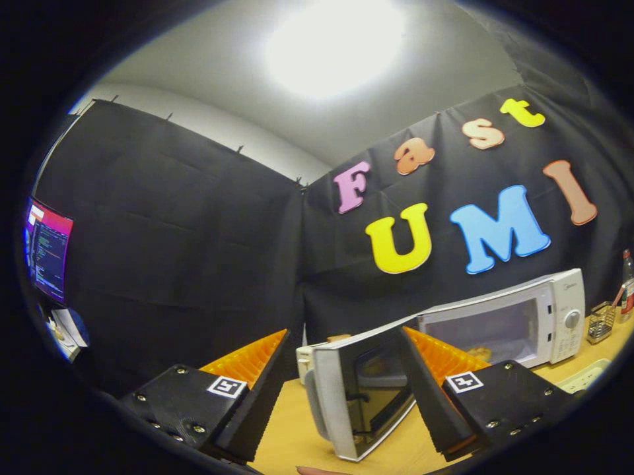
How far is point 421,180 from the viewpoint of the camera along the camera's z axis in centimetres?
90.4

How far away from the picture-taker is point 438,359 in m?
0.085

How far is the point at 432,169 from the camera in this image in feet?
2.875

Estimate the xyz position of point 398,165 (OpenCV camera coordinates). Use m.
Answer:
(0.423, -0.445, 1.037)

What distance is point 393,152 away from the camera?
109.3 centimetres

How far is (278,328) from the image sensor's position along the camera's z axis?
37.77 inches

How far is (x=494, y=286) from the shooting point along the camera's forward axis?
53.8 centimetres

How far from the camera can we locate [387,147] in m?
1.145

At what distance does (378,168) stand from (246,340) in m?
1.218

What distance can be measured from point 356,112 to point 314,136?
59.0 cm

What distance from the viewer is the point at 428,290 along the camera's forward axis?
2.362 ft

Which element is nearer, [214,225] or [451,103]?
[214,225]

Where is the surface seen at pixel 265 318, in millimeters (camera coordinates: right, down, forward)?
(-254, 439, 945)

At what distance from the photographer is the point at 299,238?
133.0cm

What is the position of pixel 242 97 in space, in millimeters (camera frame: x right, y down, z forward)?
(-807, -1611, 1642)

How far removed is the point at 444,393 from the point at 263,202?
129.5 cm

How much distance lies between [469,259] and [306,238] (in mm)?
905

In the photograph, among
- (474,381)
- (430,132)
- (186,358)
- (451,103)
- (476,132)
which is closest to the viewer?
(474,381)

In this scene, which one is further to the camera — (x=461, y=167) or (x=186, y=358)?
(x=461, y=167)

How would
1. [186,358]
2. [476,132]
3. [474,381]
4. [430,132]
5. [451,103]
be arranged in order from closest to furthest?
[474,381] < [186,358] < [476,132] < [430,132] < [451,103]

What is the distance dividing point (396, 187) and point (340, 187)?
0.391 m

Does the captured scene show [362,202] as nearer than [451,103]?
Yes

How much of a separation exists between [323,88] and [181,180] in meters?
1.696
